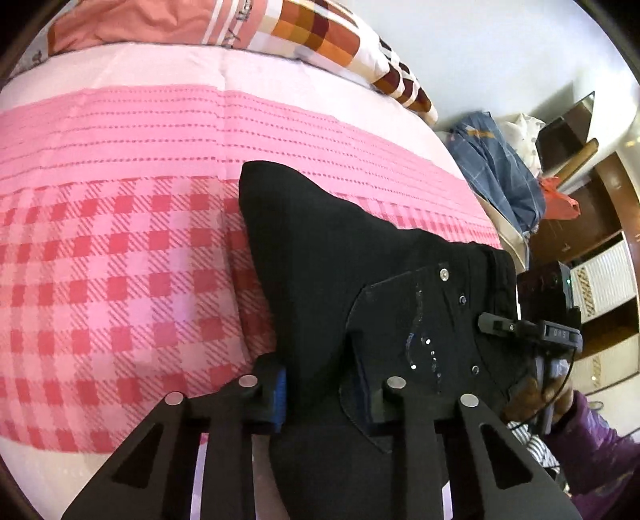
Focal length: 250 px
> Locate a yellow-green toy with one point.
I'd need a view that shows the yellow-green toy, and this one doesn't.
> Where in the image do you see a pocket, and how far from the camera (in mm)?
(432, 327), 150 mm
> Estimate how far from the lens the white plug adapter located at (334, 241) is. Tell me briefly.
The camera can't see the white plug adapter from here.
